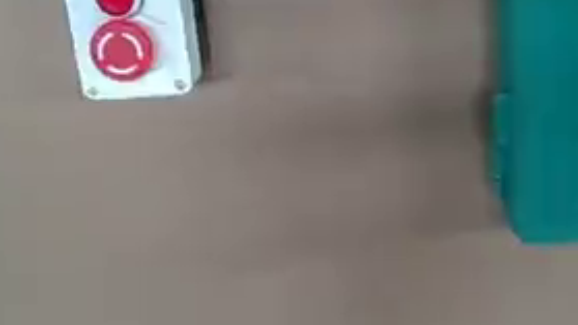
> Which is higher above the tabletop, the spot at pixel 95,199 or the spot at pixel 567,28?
The spot at pixel 567,28
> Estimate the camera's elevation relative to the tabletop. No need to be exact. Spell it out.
Fifty-five centimetres
